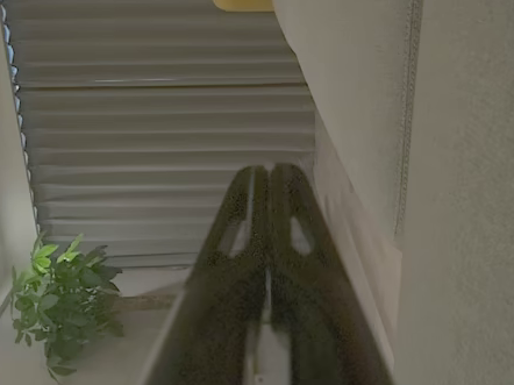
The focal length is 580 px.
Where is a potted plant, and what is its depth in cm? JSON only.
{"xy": [63, 315], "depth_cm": 337.6}
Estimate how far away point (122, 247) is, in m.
4.245
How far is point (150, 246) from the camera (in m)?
4.246
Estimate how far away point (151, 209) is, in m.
4.117
